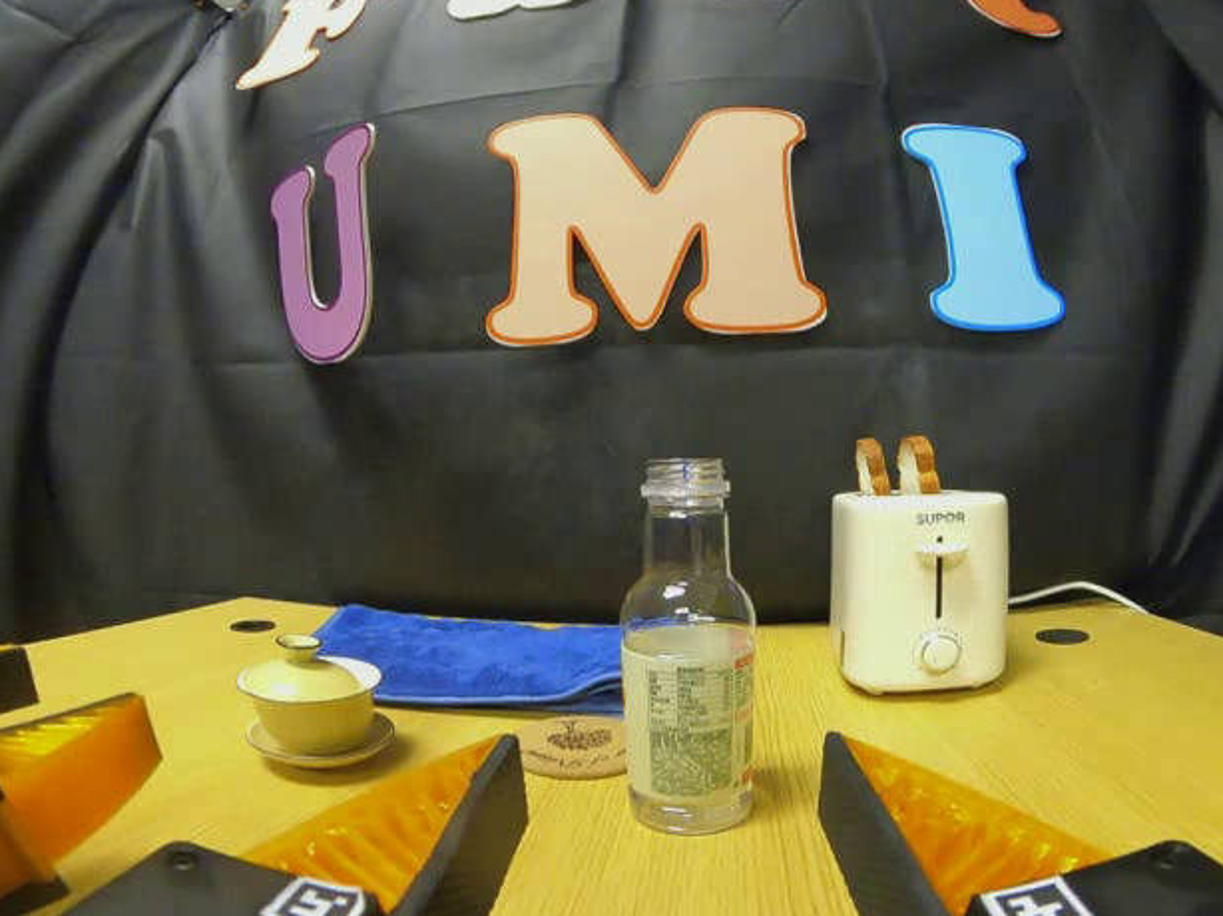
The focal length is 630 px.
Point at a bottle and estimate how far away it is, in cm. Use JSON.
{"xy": [688, 612], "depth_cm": 27.2}
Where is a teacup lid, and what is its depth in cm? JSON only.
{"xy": [307, 678], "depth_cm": 29.8}
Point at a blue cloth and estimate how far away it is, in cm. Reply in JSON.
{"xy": [457, 662], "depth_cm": 46.9}
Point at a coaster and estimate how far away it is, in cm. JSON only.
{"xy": [572, 747], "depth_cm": 37.3}
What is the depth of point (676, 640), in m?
0.268
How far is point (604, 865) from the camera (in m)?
0.239
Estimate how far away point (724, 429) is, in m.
0.664
